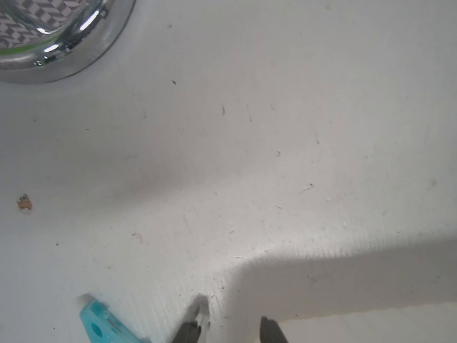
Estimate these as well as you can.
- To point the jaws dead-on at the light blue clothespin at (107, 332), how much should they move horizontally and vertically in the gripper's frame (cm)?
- The gripper should go 7.3 centimeters left and 8.1 centimeters down.
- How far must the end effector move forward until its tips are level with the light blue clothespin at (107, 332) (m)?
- Roughly 0.049 meters ahead of the tips.
